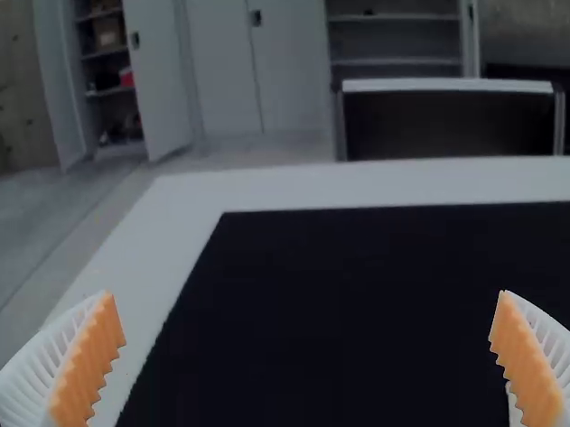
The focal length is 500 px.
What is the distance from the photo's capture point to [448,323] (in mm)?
523

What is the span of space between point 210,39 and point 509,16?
232.7 centimetres

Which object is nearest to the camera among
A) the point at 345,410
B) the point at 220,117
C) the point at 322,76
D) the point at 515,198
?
the point at 345,410

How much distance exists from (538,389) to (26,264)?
273.2cm

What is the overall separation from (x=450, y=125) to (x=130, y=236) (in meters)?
1.097

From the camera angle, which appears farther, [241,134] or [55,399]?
[241,134]

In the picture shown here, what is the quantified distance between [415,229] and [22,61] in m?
3.846

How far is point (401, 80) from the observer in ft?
5.055

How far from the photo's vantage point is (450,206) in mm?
787

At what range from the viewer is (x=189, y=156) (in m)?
3.482

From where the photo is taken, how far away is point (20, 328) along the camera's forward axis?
1832 millimetres

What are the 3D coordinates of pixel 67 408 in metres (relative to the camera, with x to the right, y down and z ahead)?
(-0.046, 0.040, 0.085)

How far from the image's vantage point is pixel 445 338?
1.642 ft

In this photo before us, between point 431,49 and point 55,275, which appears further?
point 431,49

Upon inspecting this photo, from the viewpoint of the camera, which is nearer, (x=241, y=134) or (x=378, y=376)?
(x=378, y=376)

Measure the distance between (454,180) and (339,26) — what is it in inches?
115.30

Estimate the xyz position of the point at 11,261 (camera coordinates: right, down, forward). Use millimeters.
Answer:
(-1588, 264, 2421)

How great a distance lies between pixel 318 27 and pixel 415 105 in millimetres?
1832

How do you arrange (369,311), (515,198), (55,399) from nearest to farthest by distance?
(55,399) < (369,311) < (515,198)

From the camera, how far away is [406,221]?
29.83 inches

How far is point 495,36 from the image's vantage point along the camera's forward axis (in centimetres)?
341.2

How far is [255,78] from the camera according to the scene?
3.431m

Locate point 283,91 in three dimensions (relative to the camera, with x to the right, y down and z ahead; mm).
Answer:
(-18, -864, 3442)
